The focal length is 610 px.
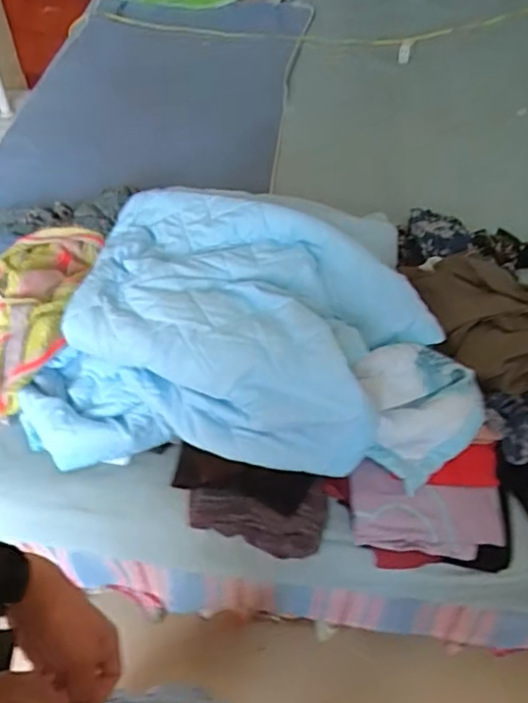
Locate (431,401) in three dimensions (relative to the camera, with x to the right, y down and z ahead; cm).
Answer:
(25.2, 7.5, 91.8)

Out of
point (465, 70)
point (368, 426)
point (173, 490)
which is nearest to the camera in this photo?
point (368, 426)

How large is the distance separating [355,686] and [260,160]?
140.8 centimetres

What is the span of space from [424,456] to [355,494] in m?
0.118

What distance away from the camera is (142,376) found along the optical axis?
0.918m

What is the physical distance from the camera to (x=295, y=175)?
1.822m

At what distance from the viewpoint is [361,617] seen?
3.421 feet

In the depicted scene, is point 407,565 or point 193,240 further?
point 193,240

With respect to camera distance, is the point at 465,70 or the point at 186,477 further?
the point at 465,70

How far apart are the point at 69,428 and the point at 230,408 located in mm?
255

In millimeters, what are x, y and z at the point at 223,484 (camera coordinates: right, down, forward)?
(-61, 198, 903)

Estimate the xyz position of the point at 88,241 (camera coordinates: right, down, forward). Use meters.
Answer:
(-0.355, -0.223, 1.232)

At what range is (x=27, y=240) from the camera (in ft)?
4.096

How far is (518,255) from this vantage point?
1.246m

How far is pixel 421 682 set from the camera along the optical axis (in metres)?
1.266

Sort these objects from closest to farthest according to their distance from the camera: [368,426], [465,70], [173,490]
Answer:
[368,426], [173,490], [465,70]

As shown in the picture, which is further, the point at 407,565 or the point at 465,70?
the point at 465,70

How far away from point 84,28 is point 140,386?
146.4cm

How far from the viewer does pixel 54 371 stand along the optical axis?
1.031 meters

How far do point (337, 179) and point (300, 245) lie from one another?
0.984m

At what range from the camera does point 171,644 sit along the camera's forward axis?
4.351 ft

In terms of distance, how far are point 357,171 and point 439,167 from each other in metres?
0.239

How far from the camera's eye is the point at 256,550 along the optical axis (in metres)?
0.921
